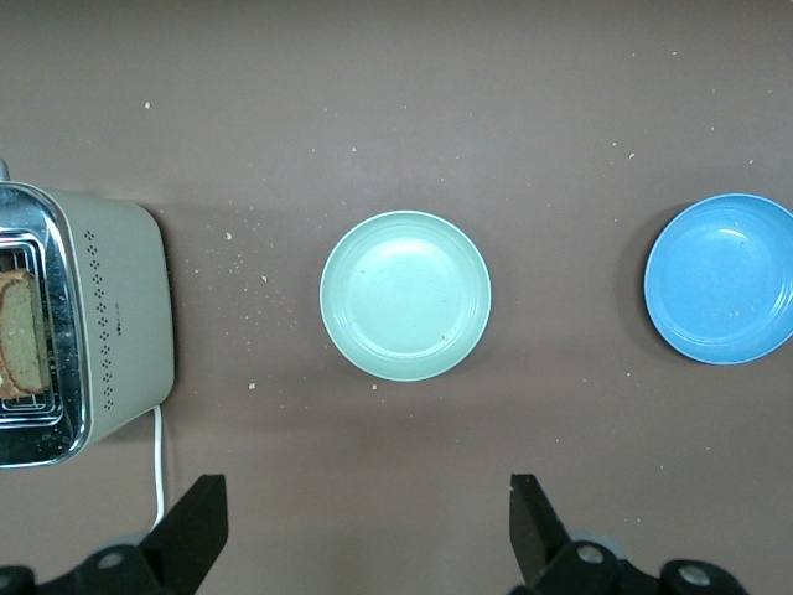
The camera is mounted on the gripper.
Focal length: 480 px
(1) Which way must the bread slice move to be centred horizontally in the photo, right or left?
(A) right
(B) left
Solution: A
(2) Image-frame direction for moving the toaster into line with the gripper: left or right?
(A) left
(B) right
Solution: B
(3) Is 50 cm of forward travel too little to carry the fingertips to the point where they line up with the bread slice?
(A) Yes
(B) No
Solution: B
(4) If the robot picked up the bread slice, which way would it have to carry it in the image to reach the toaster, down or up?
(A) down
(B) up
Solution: B
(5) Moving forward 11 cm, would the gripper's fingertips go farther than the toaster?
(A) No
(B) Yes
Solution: A
